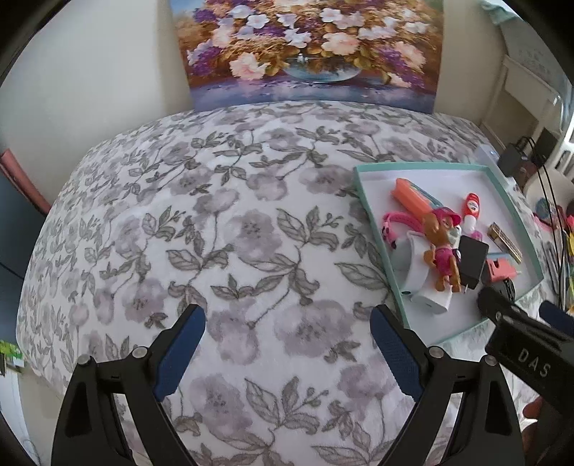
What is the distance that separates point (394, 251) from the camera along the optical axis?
0.709 feet

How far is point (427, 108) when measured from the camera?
1.249 feet

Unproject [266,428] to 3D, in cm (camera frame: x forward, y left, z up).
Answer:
(16.0, 1.9, -17.7)

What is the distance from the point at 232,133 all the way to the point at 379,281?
364mm

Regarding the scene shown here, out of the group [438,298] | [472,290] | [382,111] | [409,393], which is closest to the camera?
[409,393]

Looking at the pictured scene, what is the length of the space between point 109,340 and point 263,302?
8.91 inches

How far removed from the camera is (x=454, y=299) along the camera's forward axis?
0.654ft

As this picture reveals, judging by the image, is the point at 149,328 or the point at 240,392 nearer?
the point at 240,392

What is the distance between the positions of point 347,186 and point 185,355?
0.908 feet

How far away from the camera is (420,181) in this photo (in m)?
0.281

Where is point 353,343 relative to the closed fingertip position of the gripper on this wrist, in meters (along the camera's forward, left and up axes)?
(0.066, -0.067, -0.062)

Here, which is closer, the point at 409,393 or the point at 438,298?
the point at 409,393

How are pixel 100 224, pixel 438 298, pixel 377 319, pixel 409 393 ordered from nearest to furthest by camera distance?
1. pixel 409 393
2. pixel 377 319
3. pixel 438 298
4. pixel 100 224

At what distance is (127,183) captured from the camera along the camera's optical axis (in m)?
0.348

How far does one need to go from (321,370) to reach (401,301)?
0.330 feet

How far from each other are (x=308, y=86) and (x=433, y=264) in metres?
0.445

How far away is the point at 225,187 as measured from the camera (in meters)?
0.307

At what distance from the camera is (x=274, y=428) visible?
160 millimetres

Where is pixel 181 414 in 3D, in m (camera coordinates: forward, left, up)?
(0.166, 0.113, -0.181)

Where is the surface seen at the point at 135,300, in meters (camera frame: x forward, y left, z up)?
(0.233, 0.197, -0.071)

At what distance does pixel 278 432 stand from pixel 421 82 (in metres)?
0.671

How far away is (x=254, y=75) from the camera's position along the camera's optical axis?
0.378 meters

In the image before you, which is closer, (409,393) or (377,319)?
(409,393)

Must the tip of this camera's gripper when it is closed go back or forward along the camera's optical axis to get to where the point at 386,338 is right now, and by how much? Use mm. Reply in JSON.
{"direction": "back", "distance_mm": 41}

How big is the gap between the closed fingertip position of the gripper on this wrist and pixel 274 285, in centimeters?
10.3

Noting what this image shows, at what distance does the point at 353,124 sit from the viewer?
36.1 cm

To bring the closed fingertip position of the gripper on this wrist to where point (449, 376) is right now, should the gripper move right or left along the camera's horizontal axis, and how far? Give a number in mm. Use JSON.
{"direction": "right", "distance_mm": 57}
